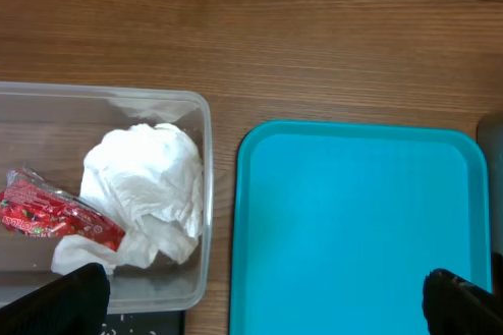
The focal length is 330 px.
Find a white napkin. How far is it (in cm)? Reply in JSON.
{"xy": [143, 169], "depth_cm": 34.6}
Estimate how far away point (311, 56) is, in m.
0.415
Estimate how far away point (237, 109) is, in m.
0.394
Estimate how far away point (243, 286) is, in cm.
36.4
